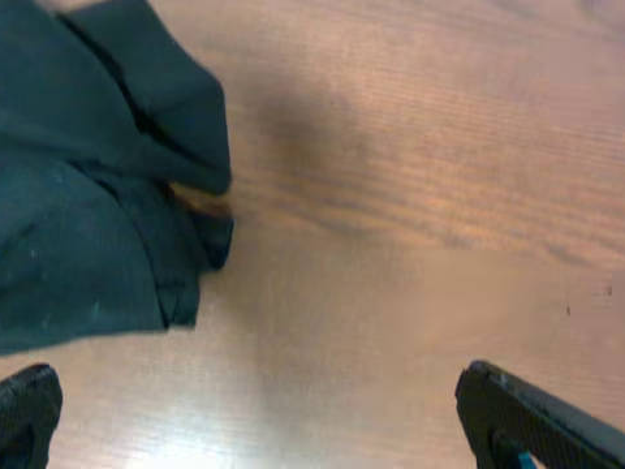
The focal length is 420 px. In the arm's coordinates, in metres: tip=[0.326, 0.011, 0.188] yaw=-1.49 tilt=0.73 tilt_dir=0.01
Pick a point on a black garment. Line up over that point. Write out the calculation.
Black garment: pixel (51, 253)
Where the gripper would land: (239, 363)
Offset right in the picture ~ -0.125 m
Offset up in the picture ~ 0.067 m
Picture right, in the arm's axes = (cos(yaw), sin(yaw)) = (cos(-1.49), sin(-1.49)) = (0.081, -0.997)
Picture up, in the arm's axes = (-sin(yaw), cos(yaw)) = (0.997, 0.081)
Move = offset right * picture right + offset up * picture up = -0.125 * (0.081, -0.997) + 0.067 * (0.997, 0.081) = (0.057, 0.130) m
Goal = tip + move = (0.326, 0.011) + (0.057, 0.130) = (0.383, 0.141) m
Distance to move = sqrt(0.057**2 + 0.130**2) = 0.142 m
Lined up to begin with (within 0.02 m)? 0.142 >= 0.02, so no
